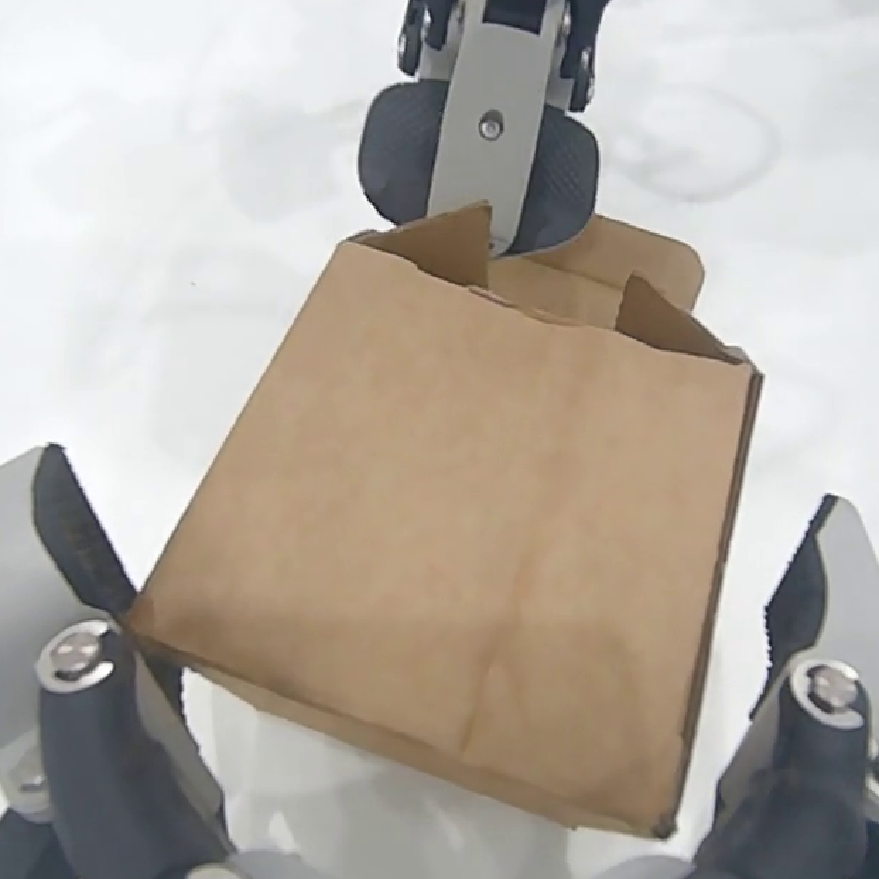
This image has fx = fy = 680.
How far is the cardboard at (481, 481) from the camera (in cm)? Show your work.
True span: about 7.8 cm
Edges: (251, 397), (721, 569)
Span in the image = sqrt((721 - 251)^2 + (569 - 397)^2) = 500 px
Distance from the camera = focal length * true span / span in the image = 680 * 7.8 / 500 = 10.6 cm
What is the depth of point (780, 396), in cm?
21.3
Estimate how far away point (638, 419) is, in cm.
10.9
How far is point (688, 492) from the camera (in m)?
0.104
